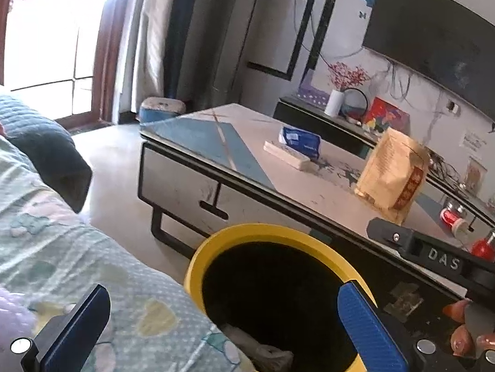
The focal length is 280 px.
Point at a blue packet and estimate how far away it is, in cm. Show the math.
Position in the image: (300, 140)
Edge pixels: (281, 130), (319, 149)
Span in the image = √((319 − 281)² + (149 − 130)²) = 42 px
Actual span ≈ 15.4 cm
Distance = focal length × actual span ÷ span in the image = 280 × 15.4 ÷ 42 = 102.7 cm
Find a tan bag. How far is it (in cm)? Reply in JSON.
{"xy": [396, 169], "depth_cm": 68.2}
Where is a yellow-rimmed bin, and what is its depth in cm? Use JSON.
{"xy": [267, 280], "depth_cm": 46.2}
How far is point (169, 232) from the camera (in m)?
1.096
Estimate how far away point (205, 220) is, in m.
0.894
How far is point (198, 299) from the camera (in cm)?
29.4
